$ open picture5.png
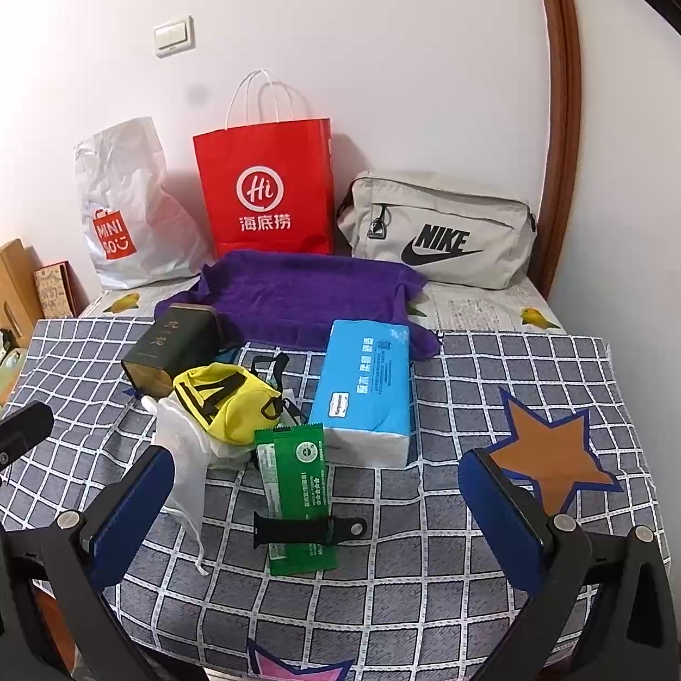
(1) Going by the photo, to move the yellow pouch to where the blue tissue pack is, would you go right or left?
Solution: right
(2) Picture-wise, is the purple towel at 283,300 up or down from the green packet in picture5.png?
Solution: up
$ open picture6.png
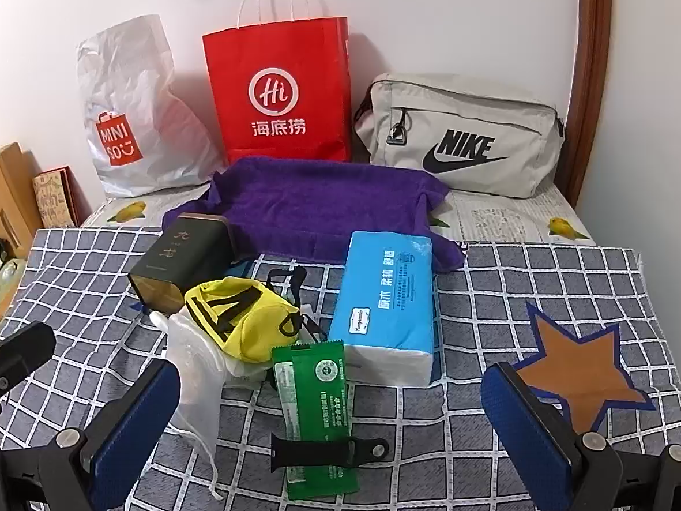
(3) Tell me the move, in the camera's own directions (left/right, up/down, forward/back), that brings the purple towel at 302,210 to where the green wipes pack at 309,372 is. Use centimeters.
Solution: 2.6 to the right, 15.8 down and 26.6 back
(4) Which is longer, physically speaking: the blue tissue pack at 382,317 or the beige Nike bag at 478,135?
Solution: beige Nike bag
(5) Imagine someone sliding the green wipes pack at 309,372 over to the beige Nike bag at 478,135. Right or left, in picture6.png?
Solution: right
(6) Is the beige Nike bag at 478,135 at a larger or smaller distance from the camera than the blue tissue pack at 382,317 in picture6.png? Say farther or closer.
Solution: farther
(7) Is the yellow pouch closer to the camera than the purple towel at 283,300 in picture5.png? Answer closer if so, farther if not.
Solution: closer
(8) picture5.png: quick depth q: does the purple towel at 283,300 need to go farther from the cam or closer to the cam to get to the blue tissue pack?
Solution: closer
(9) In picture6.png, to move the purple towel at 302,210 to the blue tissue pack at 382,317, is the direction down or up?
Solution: down
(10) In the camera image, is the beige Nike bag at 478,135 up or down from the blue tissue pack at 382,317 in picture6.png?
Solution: up
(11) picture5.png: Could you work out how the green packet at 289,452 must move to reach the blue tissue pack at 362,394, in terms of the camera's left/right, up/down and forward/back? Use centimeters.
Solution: 6.2 to the right, 4.2 up and 4.1 forward
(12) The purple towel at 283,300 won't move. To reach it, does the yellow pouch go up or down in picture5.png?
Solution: up
